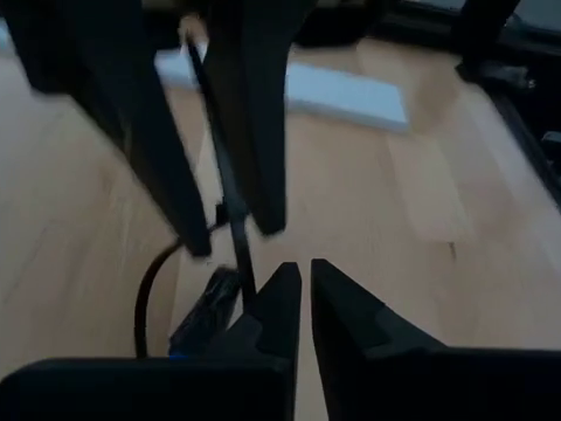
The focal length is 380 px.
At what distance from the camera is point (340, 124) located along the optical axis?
282 millimetres

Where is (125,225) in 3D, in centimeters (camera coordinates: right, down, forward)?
(-7.8, 0.7, 18.8)

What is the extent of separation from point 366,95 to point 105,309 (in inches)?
9.52

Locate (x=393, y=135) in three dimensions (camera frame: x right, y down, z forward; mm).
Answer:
(84, -57, 288)

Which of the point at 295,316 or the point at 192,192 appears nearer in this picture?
the point at 295,316

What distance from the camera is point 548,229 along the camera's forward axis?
25.3 cm

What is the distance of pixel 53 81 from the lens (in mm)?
109

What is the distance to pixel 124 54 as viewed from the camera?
9.0 centimetres

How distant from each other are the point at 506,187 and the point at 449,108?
3.70 inches

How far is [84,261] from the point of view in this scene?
17.0 cm

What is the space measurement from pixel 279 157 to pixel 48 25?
0.222 ft

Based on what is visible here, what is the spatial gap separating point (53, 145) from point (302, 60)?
215 mm

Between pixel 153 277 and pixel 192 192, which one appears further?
pixel 153 277

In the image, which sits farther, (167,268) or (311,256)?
(311,256)

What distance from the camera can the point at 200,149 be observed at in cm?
23.5

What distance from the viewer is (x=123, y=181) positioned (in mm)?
206

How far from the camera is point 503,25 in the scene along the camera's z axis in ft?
1.261
